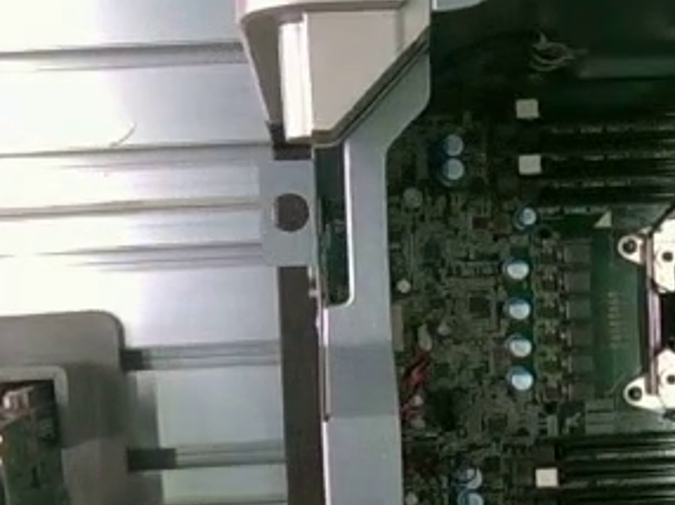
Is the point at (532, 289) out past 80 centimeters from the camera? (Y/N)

N

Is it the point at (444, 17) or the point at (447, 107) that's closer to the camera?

the point at (444, 17)

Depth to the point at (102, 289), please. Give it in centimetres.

37.0 centimeters

